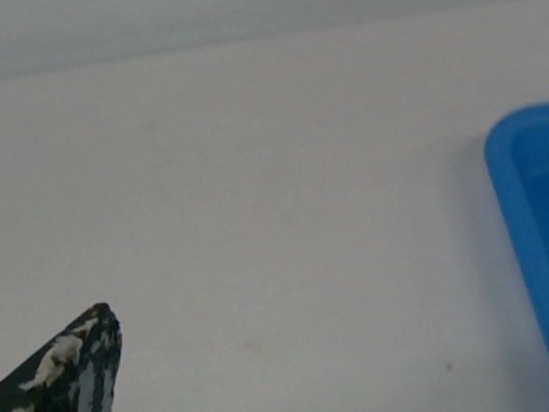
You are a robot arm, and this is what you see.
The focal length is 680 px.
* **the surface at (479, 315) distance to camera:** 30.8 cm
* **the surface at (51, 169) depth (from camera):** 42.8 cm
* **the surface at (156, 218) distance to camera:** 38.7 cm
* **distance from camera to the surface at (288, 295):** 33.7 cm
